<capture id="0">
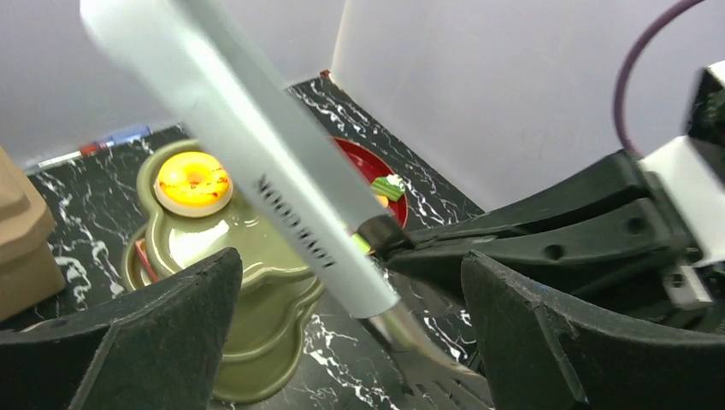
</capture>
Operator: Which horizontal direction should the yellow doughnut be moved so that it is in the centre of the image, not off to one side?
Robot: right
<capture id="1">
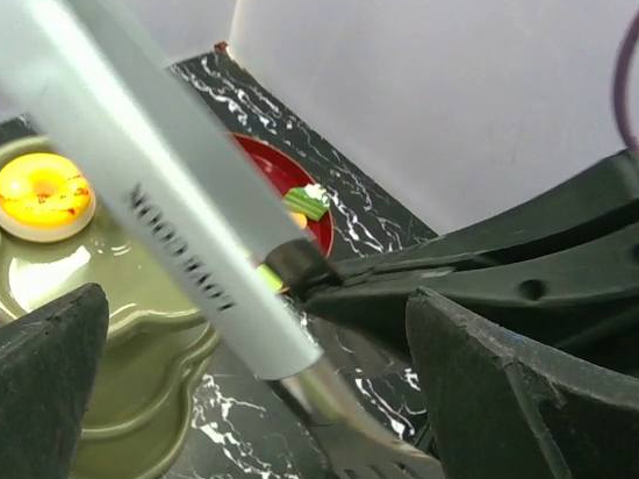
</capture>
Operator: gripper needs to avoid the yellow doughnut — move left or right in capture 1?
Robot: right
